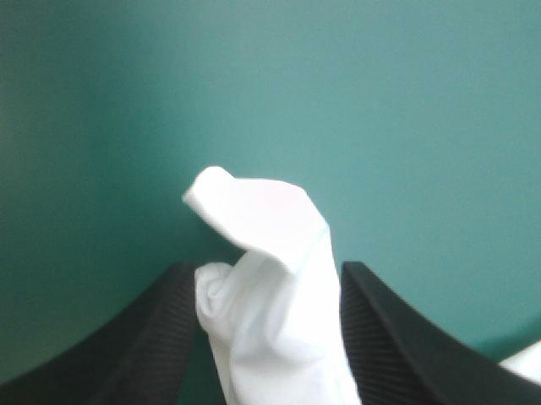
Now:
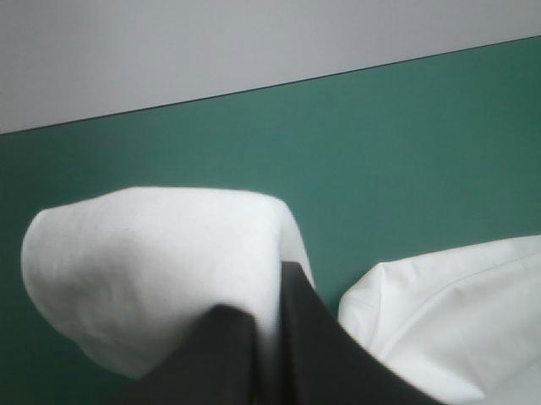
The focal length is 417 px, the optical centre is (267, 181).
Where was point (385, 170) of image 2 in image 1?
out of view
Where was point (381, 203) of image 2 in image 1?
out of view
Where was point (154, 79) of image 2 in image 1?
out of view
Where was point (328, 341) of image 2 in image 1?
on the gripper
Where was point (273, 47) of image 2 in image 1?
out of view
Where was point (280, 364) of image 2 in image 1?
on the gripper
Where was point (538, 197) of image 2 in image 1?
out of view
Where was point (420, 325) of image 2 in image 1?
out of view
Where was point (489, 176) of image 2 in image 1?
out of view
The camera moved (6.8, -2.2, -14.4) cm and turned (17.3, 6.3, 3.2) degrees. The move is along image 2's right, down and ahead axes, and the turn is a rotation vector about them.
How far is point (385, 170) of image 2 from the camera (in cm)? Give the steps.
Same point in image 1: out of view, so can't triangulate
Estimated depth ≈ 43.5 cm
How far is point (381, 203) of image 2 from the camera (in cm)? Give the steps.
Same point in image 1: out of view, so can't triangulate
Estimated depth ≈ 41.6 cm
